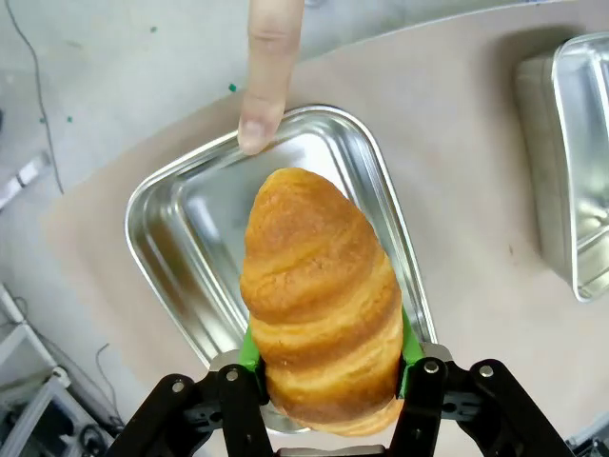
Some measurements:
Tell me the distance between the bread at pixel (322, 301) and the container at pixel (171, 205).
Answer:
13.6 cm
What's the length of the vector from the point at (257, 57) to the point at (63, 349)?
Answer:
168.7 cm
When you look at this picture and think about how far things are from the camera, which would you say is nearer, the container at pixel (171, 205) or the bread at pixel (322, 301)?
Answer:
The bread
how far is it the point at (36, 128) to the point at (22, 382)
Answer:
123.2 cm
